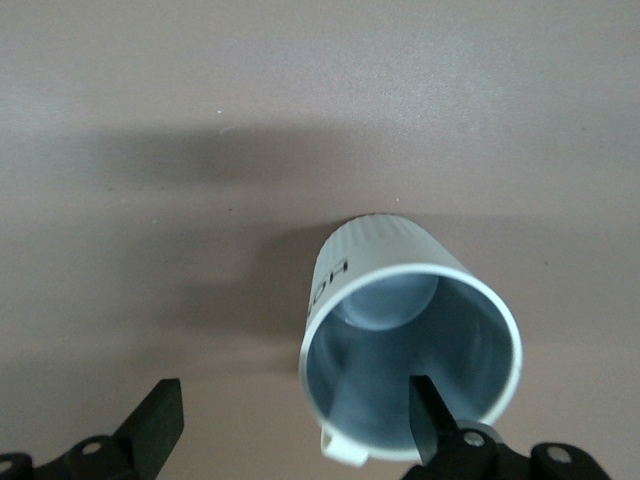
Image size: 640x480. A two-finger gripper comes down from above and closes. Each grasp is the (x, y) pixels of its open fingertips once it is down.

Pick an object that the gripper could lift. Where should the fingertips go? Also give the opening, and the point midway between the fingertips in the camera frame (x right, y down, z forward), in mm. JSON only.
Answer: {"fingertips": [[310, 262], [423, 405]], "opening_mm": 89, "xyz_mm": [21, 43, 170]}

